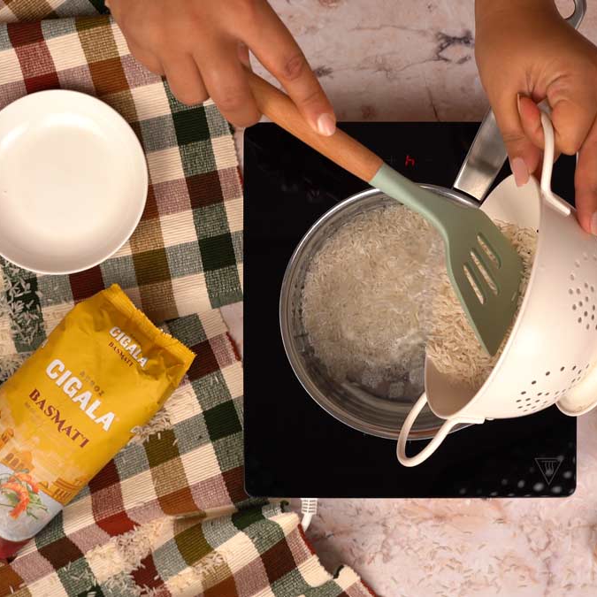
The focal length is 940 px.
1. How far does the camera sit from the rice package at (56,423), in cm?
80.2
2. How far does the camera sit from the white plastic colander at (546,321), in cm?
58.3
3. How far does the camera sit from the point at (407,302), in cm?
77.9
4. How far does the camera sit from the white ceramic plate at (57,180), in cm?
85.0
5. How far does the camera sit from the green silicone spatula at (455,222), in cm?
64.1
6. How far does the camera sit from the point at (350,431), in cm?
80.2
